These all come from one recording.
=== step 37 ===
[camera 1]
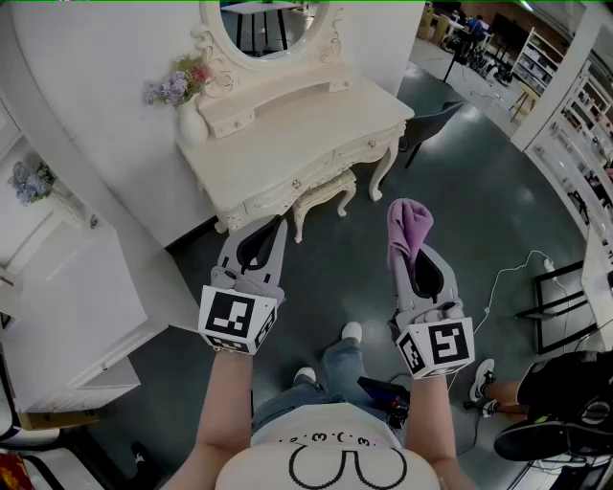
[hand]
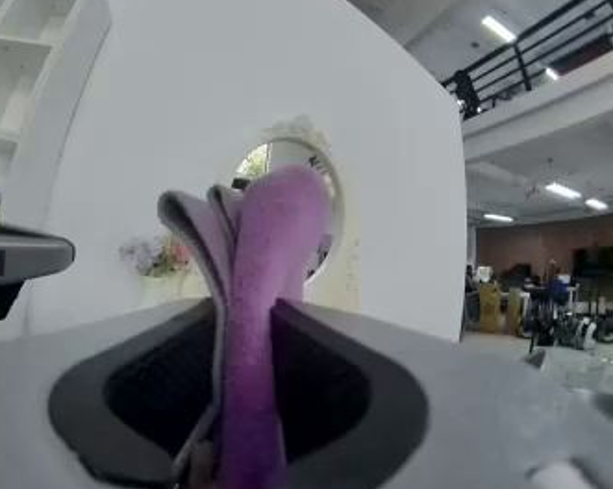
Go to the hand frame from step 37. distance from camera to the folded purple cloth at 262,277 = 10 cm
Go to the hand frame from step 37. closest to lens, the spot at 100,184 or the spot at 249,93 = The spot at 100,184
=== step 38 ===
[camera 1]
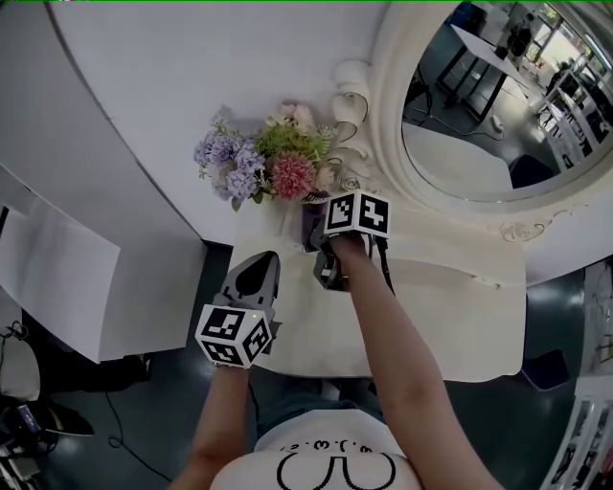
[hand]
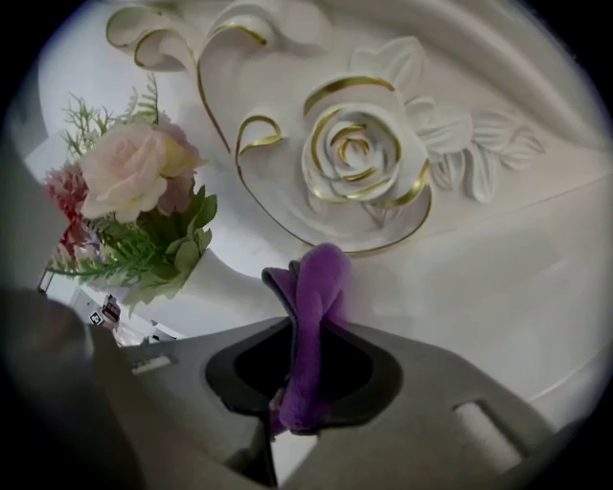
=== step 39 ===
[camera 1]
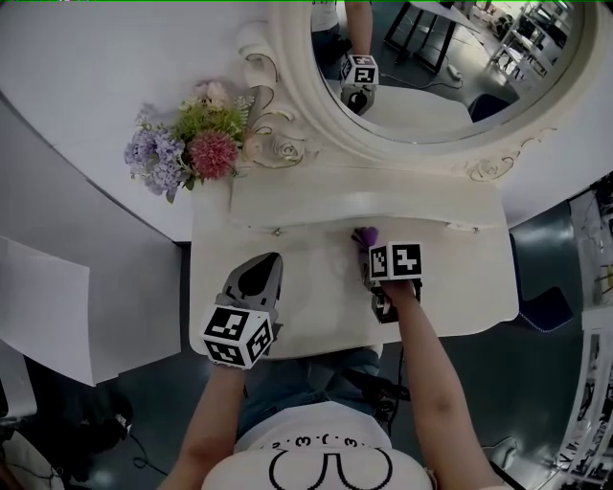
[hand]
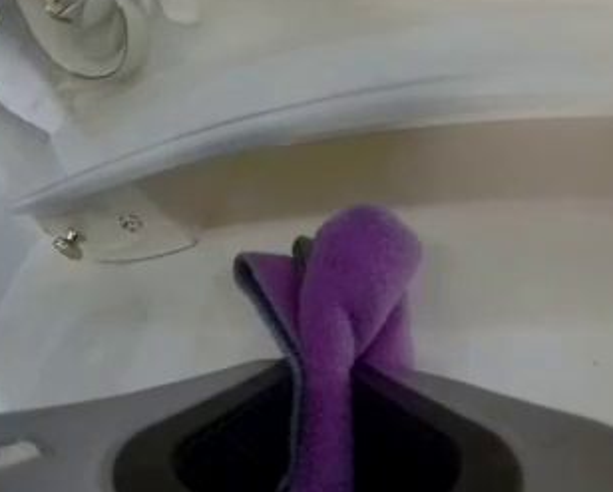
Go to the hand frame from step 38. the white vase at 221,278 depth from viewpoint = 14 cm
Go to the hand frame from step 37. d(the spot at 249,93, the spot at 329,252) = 72 cm
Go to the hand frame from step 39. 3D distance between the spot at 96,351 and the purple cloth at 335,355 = 18 cm
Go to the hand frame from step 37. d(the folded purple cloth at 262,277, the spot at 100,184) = 98 cm
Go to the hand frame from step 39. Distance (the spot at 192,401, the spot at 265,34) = 21 cm
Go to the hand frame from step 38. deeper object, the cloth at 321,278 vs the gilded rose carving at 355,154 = The cloth
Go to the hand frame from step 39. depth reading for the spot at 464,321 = 12 cm
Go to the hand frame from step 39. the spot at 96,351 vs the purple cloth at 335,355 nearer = The purple cloth at 335,355
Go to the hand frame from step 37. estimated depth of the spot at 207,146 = 93 cm
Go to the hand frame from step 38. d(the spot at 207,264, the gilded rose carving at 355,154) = 16 cm
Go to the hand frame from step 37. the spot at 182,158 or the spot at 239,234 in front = The spot at 239,234
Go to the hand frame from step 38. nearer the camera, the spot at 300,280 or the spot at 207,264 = The spot at 300,280
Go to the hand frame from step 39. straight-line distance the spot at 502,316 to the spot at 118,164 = 19 cm
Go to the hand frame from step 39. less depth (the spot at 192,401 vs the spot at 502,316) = The spot at 192,401
